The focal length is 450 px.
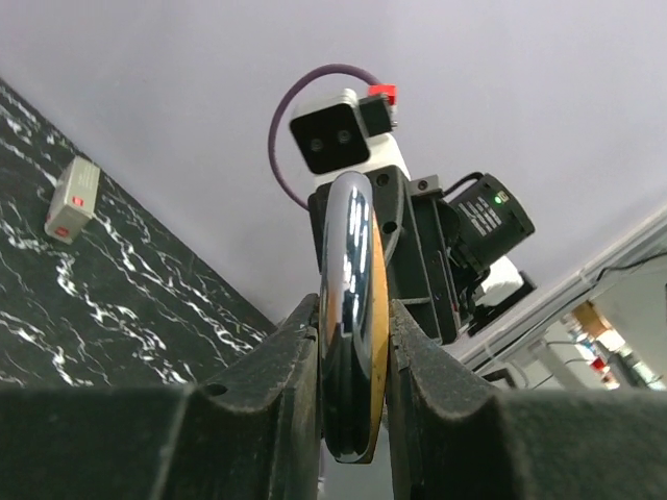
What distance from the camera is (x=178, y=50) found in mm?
716

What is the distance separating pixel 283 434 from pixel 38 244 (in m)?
0.606

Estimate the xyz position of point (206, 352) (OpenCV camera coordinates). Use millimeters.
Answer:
(-178, 145, 647)

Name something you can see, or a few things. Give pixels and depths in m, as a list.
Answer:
- padlock [353,313]: 0.108 m

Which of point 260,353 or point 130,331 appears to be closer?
point 260,353

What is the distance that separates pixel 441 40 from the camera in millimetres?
653

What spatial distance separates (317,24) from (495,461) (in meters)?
0.727

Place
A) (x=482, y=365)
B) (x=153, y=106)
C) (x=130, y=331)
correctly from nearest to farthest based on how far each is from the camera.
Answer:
(x=130, y=331)
(x=153, y=106)
(x=482, y=365)

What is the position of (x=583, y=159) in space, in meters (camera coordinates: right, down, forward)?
(0.399, -0.144, 0.693)

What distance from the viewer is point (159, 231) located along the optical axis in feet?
2.505

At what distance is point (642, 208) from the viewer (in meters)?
0.711

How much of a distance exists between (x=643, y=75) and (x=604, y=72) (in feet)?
0.190

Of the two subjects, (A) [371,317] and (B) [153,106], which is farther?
(B) [153,106]

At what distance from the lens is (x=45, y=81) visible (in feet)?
2.509

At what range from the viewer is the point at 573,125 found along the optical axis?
0.676 meters

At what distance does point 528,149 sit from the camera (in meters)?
0.697

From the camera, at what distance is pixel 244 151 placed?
29.75 inches

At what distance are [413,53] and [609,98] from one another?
0.306 metres
